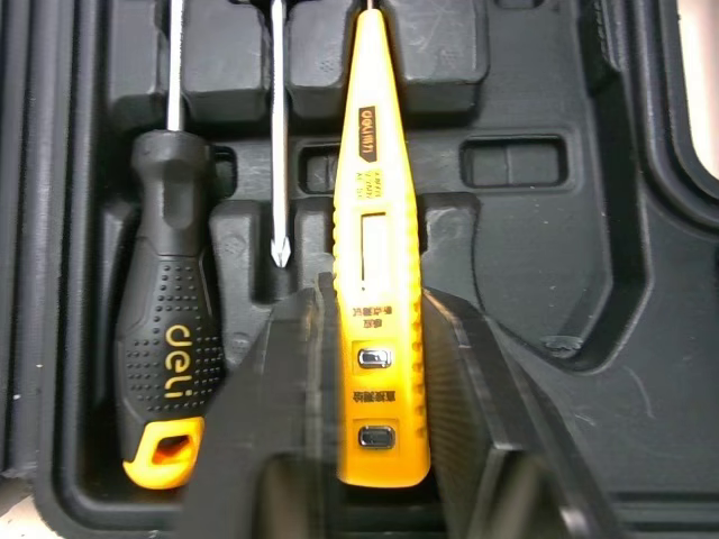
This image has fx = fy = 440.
the yellow tester pen at pixel (375, 259) depth from viewpoint = 3.7 inches
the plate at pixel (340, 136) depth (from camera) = no plate in this image
distance camera to the point at (260, 396) = 2.4 inches
